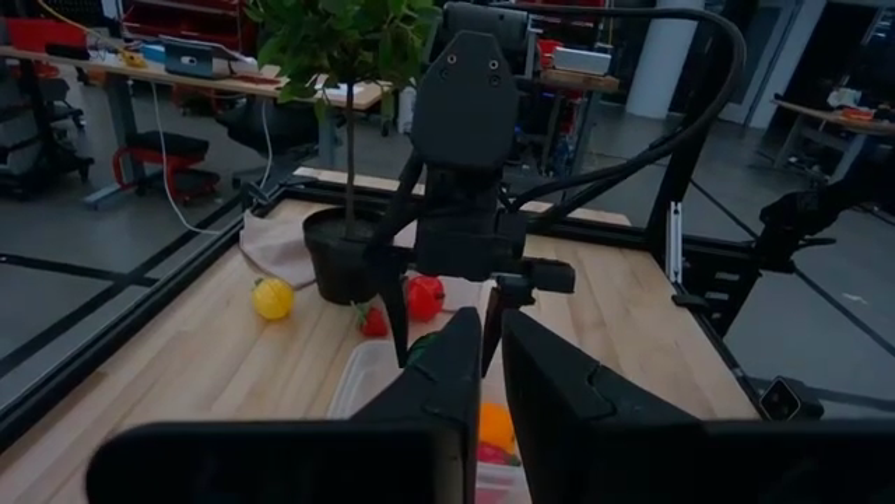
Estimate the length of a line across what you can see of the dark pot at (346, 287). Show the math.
Actual size: about 13.3 cm
Edge pixels: (337, 302), (342, 207)
Size in the image = sqrt((342 - 337)^2 + (302 - 207)^2) = 95 px
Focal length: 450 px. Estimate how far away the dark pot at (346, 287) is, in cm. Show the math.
Distance = focal length * actual size / size in the image = 450 * 13.3 / 95 = 63.0 cm
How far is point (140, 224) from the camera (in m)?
2.362
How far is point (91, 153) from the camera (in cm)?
297.0
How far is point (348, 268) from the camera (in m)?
0.568
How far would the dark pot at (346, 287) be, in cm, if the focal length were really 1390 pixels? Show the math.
Distance = focal length * actual size / size in the image = 1390 * 13.3 / 95 = 194.6 cm
